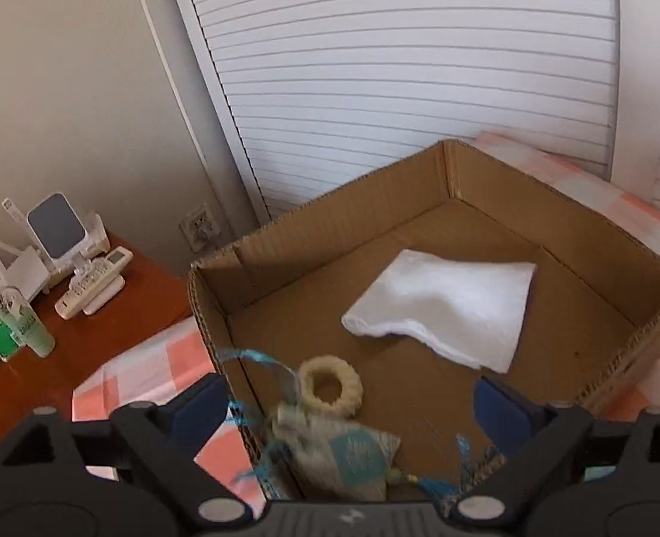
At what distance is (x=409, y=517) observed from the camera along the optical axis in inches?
2.35

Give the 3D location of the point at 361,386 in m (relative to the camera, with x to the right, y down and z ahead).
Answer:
(0.019, 0.073, 0.267)

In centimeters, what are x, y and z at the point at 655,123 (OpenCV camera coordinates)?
(31.1, -14.2, 32.5)

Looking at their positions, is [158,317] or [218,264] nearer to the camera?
[218,264]

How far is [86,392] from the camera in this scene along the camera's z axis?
35.4 centimetres

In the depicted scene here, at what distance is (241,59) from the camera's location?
0.73 m

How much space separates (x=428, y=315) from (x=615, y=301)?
0.14 m

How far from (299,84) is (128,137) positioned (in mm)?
359

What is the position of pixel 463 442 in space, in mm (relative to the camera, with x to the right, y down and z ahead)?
(75, 99, 230)

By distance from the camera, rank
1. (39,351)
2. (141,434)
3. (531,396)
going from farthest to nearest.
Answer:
(39,351) → (531,396) → (141,434)

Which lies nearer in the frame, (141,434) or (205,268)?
(141,434)

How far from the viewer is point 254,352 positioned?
32.3 cm

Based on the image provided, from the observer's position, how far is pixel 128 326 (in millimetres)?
499

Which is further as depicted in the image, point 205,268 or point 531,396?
point 205,268

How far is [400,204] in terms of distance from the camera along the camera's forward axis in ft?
1.27

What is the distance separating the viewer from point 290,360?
1.024 feet

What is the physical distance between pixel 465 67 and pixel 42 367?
2.138ft

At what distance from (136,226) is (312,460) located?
2.497 ft

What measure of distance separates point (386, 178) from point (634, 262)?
21.1 centimetres

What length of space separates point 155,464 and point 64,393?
477 mm

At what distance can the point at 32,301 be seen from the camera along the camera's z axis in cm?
59.4

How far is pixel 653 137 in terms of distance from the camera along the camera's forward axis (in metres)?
0.33

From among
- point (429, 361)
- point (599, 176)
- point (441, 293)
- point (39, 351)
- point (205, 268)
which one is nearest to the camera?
point (429, 361)
